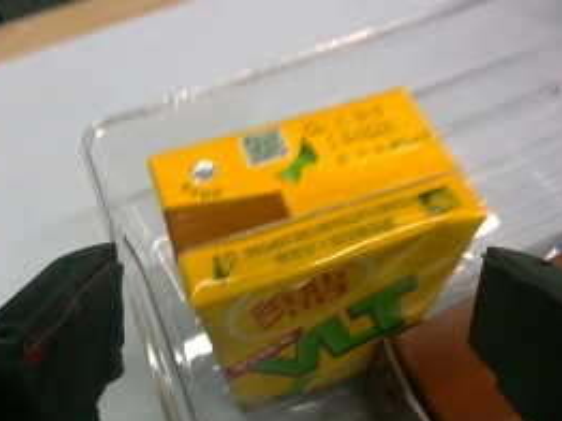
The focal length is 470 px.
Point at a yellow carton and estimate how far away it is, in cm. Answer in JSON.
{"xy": [327, 213], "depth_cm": 9.5}
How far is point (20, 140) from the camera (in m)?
0.275
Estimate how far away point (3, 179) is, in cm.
26.0
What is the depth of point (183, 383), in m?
0.196
